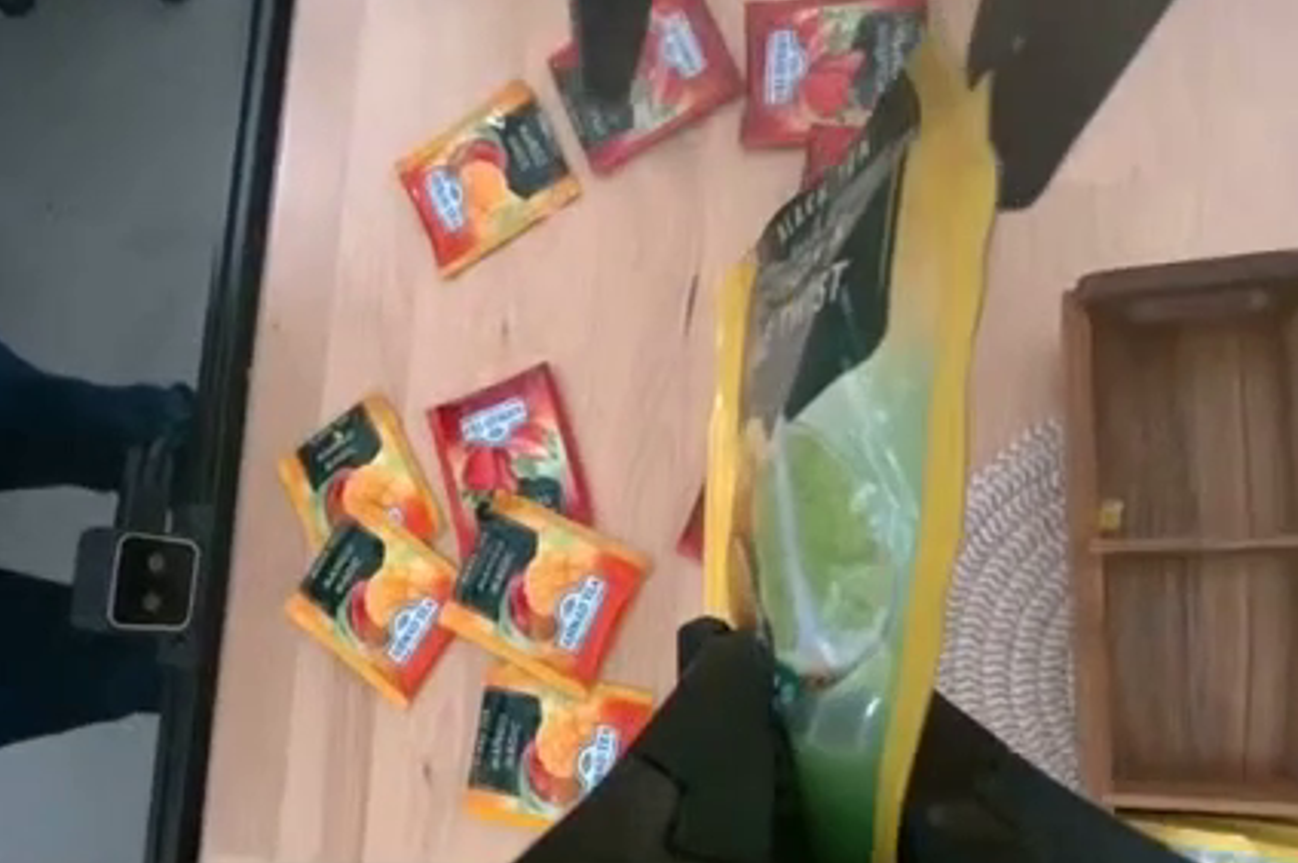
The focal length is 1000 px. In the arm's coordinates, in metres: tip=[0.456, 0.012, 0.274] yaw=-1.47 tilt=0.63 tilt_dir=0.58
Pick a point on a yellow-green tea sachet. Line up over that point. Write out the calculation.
Yellow-green tea sachet: pixel (846, 429)
Spot straight below the gripper: (939, 700)
Error right in the picture ≈ 0.013 m, ignoring height (the point only appears left of the landing spot because of the viewpoint)
Error up in the picture ≈ 0.021 m
Picture right, in the arm's axes = (cos(yaw), sin(yaw)) = (cos(-1.47), sin(-1.47)) = (0.101, -0.995)
Picture up, in the arm's axes = (-sin(yaw), cos(yaw)) = (0.995, 0.101)
Move = error right × picture right + error up × picture up = 0.013 × (0.101, -0.995) + 0.021 × (0.995, 0.101) = (0.022, -0.011) m
New position = tip + move = (0.456, 0.012) + (0.022, -0.011) = (0.478, 0.001) m
Distance to move = √(0.022² + (-0.011)²) = 0.025 m
Lined up already (within 0.02 m)? 0.025 ≥ 0.02, so no
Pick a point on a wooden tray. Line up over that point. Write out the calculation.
Wooden tray: pixel (1216, 521)
Spot straight below the gripper: (939, 700)
Error right in the picture ≈ 0.094 m
Error up in the picture ≈ 0.059 m
Picture right, in the arm's axes = (cos(yaw), sin(yaw)) = (cos(-1.47), sin(-1.47)) = (0.101, -0.995)
Picture up, in the arm's axes = (-sin(yaw), cos(yaw)) = (0.995, 0.101)
Move = error right × picture right + error up × picture up = 0.094 × (0.101, -0.995) + 0.059 × (0.995, 0.101) = (0.068, -0.088) m
New position = tip + move = (0.456, 0.012) + (0.068, -0.088) = (0.524, -0.076) m
Distance to move = √(0.068² + (-0.088)²) = 0.111 m
Lined up already (within 0.02 m)? 0.111 ≥ 0.02, so no
